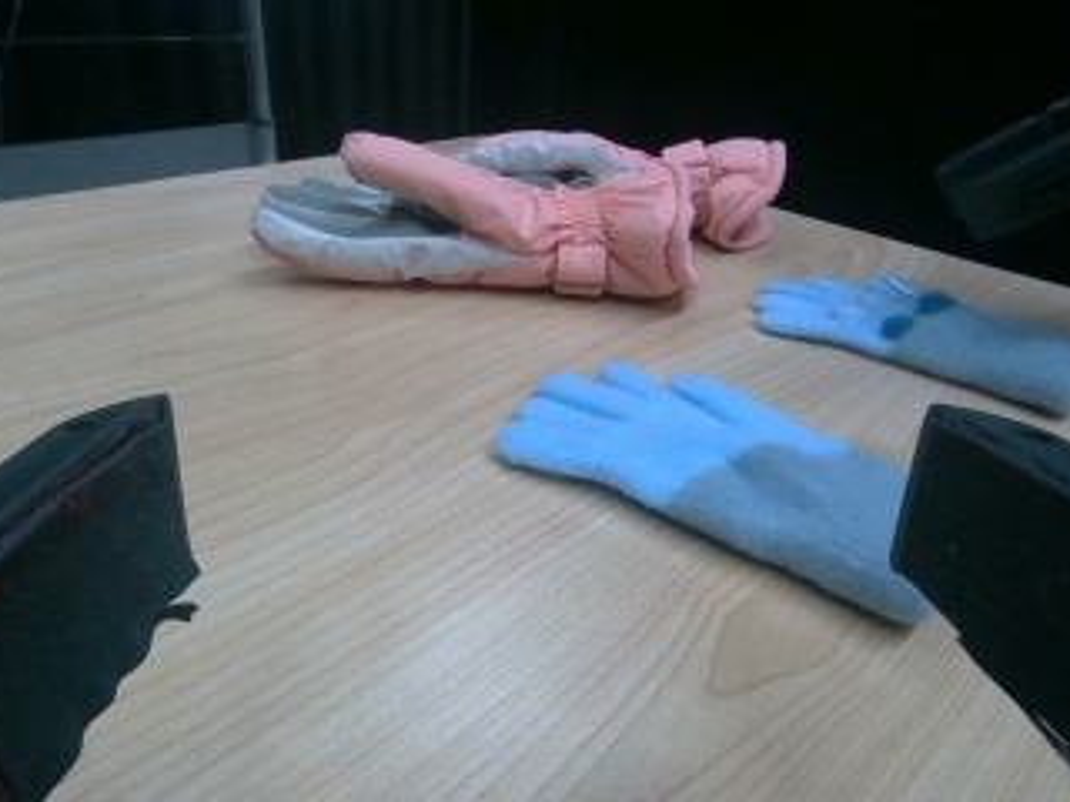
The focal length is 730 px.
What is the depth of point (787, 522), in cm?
18.6
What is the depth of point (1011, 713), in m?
0.153
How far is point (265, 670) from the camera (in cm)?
15.5
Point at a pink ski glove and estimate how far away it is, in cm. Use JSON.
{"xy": [553, 208], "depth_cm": 32.2}
